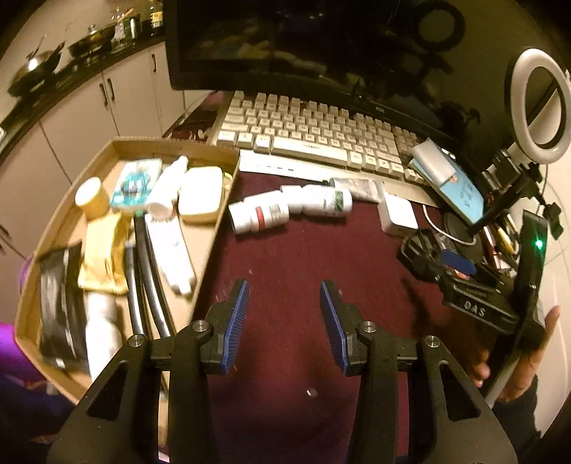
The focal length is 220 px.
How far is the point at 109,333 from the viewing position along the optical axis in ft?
0.391

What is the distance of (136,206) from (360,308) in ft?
0.829

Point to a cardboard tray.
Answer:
[214, 228]

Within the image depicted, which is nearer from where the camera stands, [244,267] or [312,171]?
[244,267]

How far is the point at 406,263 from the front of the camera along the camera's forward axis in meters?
0.236

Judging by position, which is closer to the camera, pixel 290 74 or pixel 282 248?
pixel 282 248

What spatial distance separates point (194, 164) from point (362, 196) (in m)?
0.222

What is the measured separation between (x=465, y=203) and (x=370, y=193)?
0.195m

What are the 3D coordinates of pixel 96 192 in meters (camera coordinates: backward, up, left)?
(-0.174, 0.045, 0.206)

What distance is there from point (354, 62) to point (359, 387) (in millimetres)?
408

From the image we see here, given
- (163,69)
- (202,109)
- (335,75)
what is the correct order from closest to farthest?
1. (335,75)
2. (202,109)
3. (163,69)

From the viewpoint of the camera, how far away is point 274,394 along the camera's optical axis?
149mm

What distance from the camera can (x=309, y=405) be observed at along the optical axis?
14.6cm

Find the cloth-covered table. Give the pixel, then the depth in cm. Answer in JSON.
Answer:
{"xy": [286, 257], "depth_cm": 22.0}

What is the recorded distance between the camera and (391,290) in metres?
0.219

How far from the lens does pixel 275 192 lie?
0.220 m

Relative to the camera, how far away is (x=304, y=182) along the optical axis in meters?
0.280

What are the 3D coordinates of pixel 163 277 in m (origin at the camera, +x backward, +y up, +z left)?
(-0.181, -0.041, 0.111)

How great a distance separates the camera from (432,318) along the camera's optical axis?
206mm
